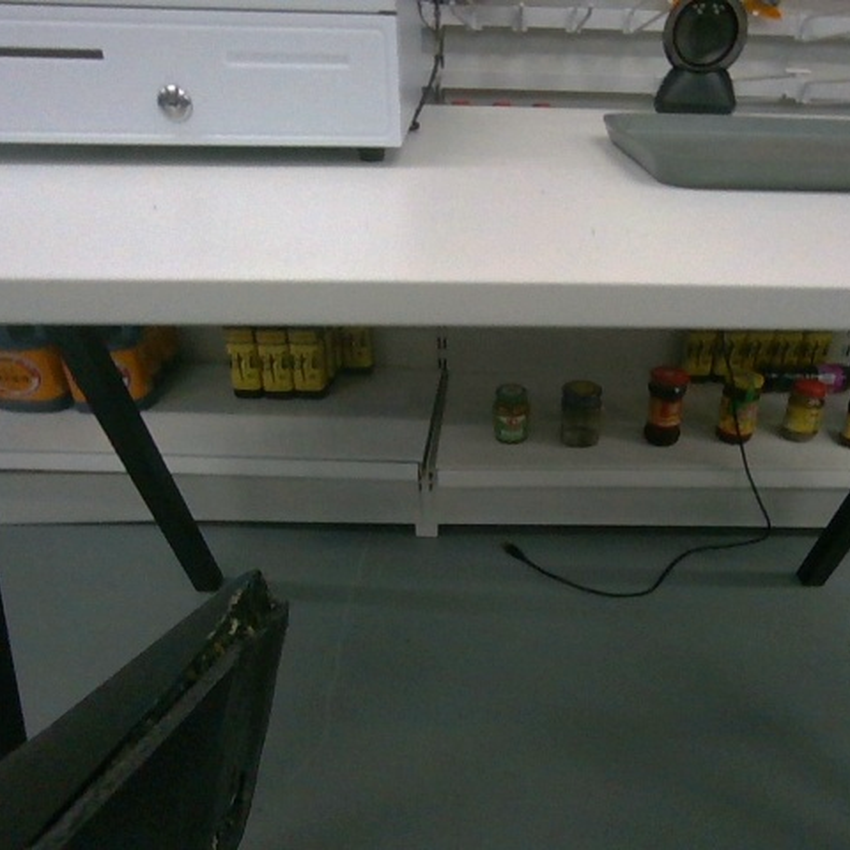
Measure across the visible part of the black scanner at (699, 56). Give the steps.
Real size ~ 8.0 cm
Opposite edges: (665, 52), (736, 61)
Apparent size = sqrt((736 - 665)**2 + (61 - 52)**2) = 72 px
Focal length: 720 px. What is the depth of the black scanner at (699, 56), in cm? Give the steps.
Depth = focal length * real size / apparent size = 720 * 8.0 / 72 = 80.0 cm
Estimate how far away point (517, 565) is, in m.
1.25
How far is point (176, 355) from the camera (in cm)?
153.4
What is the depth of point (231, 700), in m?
0.08
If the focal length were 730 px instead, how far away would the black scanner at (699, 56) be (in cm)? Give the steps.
Depth = focal length * real size / apparent size = 730 * 8.0 / 72 = 81.1 cm
